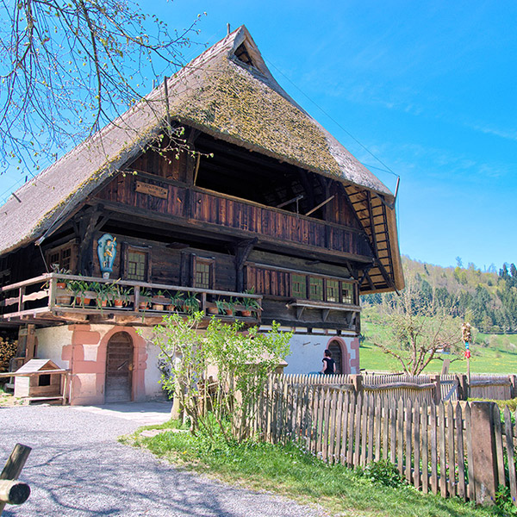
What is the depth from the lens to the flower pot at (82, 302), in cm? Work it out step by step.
Opposite edges: (76, 300), (90, 300)
Actual span across the line of sight ~ 36.1 cm
Span in pixels = 90 - 76 = 14 px
Focal length ~ 520 px
Depth = focal length * actual span / span in pixels = 520 * 36.1 / 14 = 1340.9 cm
